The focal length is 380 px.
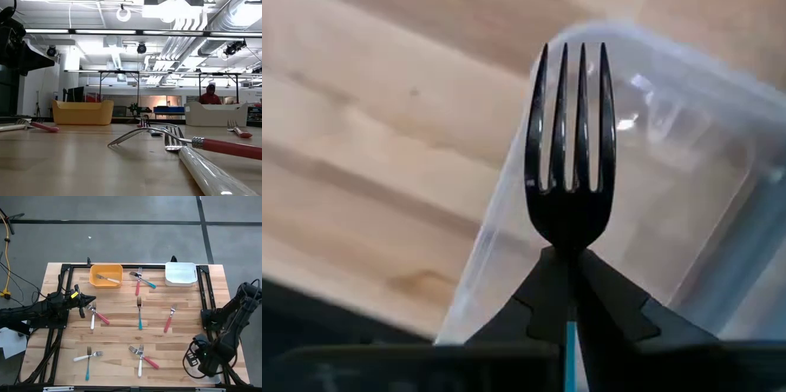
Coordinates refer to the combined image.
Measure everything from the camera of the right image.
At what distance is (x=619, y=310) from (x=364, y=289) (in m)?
0.234

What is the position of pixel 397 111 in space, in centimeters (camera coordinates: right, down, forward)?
(-7.1, -4.8, 21.9)

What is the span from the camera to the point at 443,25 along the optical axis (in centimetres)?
20.1

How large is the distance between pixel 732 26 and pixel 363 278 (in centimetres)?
26.4

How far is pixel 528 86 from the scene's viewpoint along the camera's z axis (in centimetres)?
20.7

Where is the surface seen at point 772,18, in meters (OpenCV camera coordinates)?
(0.122, -0.088, 0.184)

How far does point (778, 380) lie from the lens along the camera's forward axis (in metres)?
0.034

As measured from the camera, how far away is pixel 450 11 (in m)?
0.198

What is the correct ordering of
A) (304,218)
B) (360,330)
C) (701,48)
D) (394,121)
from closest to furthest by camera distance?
(701,48) → (394,121) → (304,218) → (360,330)

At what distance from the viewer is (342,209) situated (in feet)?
0.797

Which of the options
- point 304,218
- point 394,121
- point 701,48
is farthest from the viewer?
point 304,218

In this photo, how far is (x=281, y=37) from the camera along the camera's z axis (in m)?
0.211

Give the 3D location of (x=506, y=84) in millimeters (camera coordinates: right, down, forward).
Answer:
(-9, -60, 208)

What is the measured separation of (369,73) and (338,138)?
0.143 ft

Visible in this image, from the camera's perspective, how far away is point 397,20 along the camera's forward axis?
0.202m

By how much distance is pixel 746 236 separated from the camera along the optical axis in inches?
8.74

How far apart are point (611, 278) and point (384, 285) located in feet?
0.699

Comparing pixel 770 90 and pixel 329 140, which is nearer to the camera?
pixel 770 90

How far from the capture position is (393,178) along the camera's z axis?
0.762 feet

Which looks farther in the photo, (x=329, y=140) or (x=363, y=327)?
(x=363, y=327)

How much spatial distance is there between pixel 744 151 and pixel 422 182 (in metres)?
0.184

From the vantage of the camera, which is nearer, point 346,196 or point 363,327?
point 346,196

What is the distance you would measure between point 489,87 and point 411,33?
4.9 centimetres
